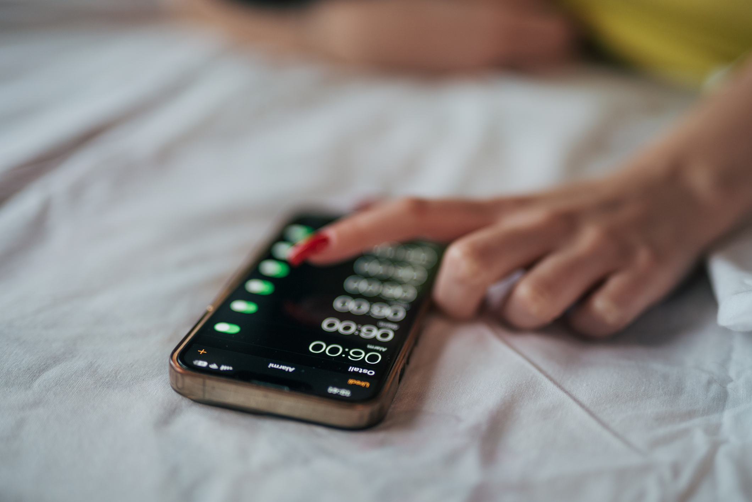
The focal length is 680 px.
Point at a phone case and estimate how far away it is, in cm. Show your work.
Location: (282, 397)
Endpoints: (171, 367), (395, 392)
Size in the image = sqrt((395 - 171)^2 + (392 - 367)^2) = 225 px
Real size ≈ 7.4 cm
Depth = focal length * real size / size in the image = 680 * 7.4 / 225 = 22.4 cm
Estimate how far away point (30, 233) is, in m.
0.30
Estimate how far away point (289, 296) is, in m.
0.27
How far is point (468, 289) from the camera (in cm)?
26.7
